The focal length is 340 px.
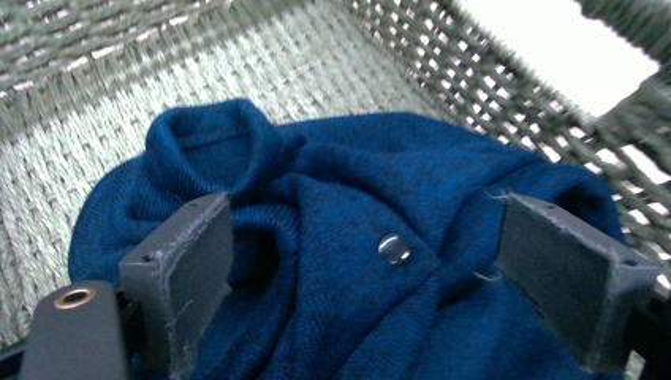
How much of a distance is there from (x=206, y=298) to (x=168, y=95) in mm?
179

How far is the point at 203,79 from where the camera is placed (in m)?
0.223

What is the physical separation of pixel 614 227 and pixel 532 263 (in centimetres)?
7.0

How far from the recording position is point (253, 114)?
160 mm

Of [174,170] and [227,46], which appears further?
[227,46]

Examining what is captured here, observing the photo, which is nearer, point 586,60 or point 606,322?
point 606,322

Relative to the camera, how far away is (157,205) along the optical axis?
14.5 cm

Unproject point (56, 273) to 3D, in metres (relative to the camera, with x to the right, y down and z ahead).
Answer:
(-0.147, 0.043, 0.179)

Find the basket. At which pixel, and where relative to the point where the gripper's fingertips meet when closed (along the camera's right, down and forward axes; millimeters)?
[442,62], offset (50, -79, 79)

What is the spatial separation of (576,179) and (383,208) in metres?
0.070

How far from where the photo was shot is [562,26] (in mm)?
249

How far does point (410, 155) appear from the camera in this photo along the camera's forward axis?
14.6 centimetres

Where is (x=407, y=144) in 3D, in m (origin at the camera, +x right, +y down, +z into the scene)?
(0.037, -0.023, 0.177)

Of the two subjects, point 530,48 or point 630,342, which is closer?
point 630,342

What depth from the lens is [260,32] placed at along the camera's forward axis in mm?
238

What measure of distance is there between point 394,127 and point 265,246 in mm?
93

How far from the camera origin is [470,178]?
138 mm

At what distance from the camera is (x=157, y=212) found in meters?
0.145
